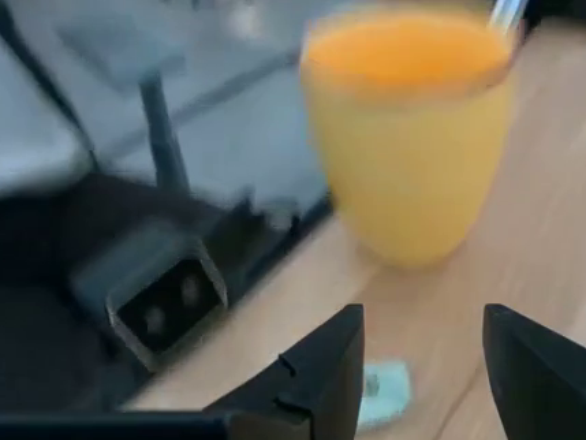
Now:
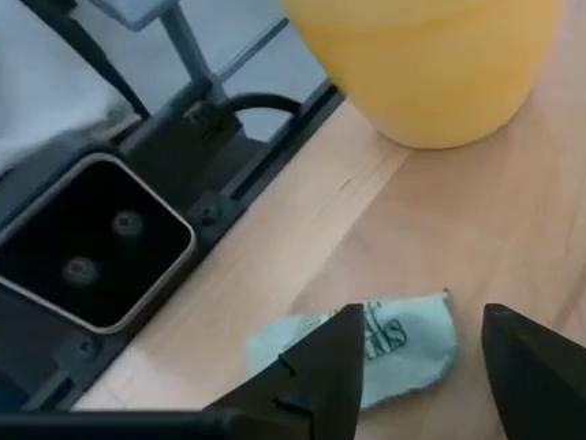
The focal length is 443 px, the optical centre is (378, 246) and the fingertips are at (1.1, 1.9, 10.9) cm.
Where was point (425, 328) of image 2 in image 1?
[392, 384]
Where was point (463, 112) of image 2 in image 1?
[427, 229]
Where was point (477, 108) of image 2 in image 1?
[436, 227]
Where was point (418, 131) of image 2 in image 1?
[393, 241]
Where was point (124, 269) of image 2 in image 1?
[178, 317]
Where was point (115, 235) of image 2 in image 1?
[181, 292]
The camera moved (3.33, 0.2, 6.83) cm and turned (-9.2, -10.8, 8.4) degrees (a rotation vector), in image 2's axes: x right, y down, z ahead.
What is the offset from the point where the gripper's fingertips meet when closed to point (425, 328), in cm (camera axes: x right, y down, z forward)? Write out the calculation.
Same point in image 1: (392, 384)
Lens distortion: small
Corrected for the turn = (392, 384) rotated by (9.2, 10.8, -8.4) degrees = (490, 302)
Shift in x = 490 - 425 = 65 px
Pixels from centre = 490 - 378 = 112 px
Depth = (focal length × move right - pixels from centre × move ahead) / shift = (443 × 3.33 - 112 × 6.83) / 65 = (1475.19 - 764.96) / 65 = 710.23 / 65 = 10.9 cm
Right of the camera = (x - centre x) × depth / focal length = (425 - 378) × 10.9 / 443 = 1.2 cm
Down from the camera = (y - centre y) × depth / focal length = (328 - 246) × 10.9 / 443 = 2.0 cm
Offset = (right, down, depth) - fingertips = (1.2, 2.0, 10.9) - (1.1, 1.9, 10.9) = (0.1, 0.1, 0.0) cm
Between the fingers? yes
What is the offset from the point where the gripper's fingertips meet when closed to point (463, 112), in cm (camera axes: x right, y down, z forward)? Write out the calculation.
Same point in image 1: (427, 229)
Lens distortion: small
Corrected for the turn = (427, 229) rotated by (9.2, 10.8, -8.4) degrees = (508, 141)
Shift in x = 508 - 463 = 45 px
Pixels from centre = 508 - 378 = 130 px
Depth = (focal length × move right - pixels from centre × move ahead) / shift = (443 × 3.33 - 130 × 6.83) / 45 = (1475.19 - 887.9) / 45 = 587.29 / 45 = 13.1 cm
Right of the camera = (x - centre x) × depth / focal length = (463 - 378) × 13.1 / 443 = 2.5 cm
Down from the camera = (y - centre y) × depth / focal length = (112 - 246) × 13.1 / 443 = -4.0 cm
Offset = (right, down, depth) - fingertips = (2.5, -4.0, 13.1) - (1.1, 1.9, 10.9) = (1.4, -5.9, 2.2) cm
Between the fingers? no
